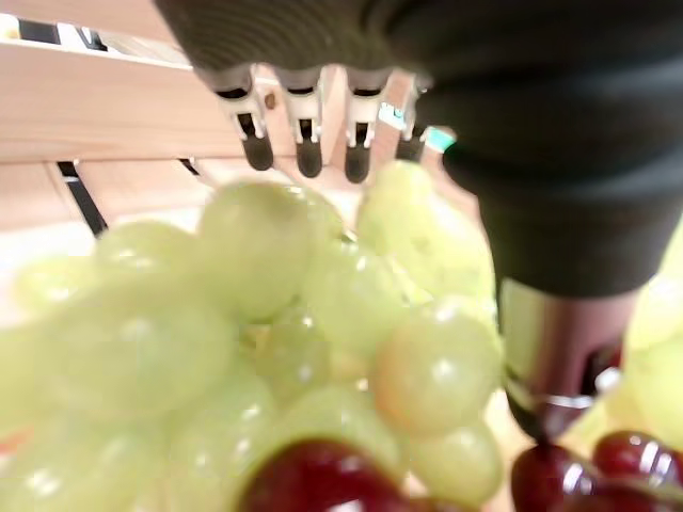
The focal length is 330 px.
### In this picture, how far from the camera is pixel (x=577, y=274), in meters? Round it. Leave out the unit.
0.06

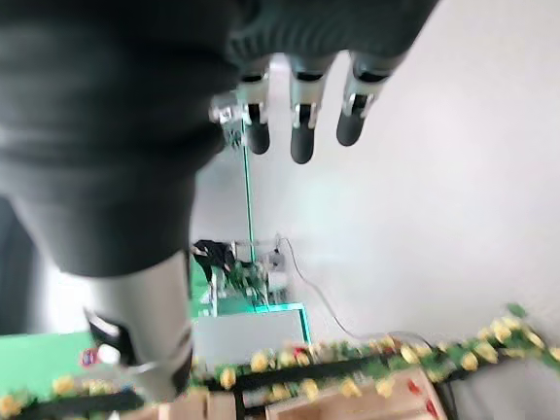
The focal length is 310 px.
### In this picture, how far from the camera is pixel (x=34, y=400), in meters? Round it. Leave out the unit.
0.57

